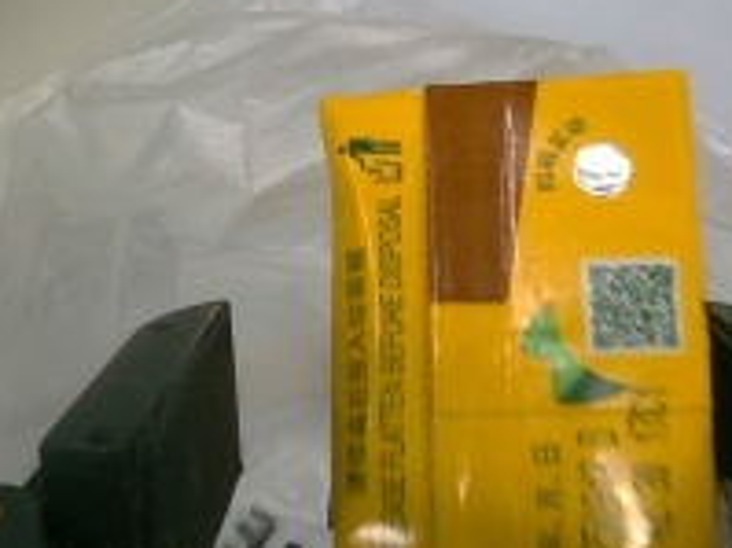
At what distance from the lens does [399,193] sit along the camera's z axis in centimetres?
8.4

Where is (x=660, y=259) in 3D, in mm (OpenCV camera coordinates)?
(30, -1, 80)

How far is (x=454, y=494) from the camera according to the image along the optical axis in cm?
7.7

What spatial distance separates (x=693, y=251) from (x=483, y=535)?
0.035 meters

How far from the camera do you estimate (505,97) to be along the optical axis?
8.4cm

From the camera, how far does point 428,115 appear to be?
0.278ft

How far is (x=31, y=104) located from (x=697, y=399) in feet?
0.406

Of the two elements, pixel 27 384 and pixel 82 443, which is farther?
pixel 27 384

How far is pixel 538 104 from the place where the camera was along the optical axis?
0.083m

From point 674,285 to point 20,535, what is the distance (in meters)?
0.064

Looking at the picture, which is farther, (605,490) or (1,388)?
(1,388)

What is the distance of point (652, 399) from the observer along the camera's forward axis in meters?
0.077

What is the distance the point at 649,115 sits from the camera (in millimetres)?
82

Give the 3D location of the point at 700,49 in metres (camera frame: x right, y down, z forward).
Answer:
(0.083, -0.055, 0.196)

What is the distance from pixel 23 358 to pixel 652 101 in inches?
5.35

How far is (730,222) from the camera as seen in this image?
131mm

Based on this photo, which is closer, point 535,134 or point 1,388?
point 535,134
